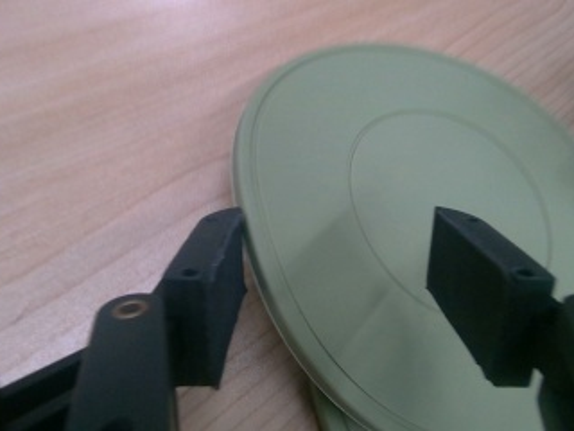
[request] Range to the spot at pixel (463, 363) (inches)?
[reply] 3.9 inches
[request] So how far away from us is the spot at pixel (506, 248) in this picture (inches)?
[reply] 3.0 inches
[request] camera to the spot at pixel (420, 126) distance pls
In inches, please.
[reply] 6.0 inches
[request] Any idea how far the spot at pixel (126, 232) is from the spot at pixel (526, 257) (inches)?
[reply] 4.4 inches
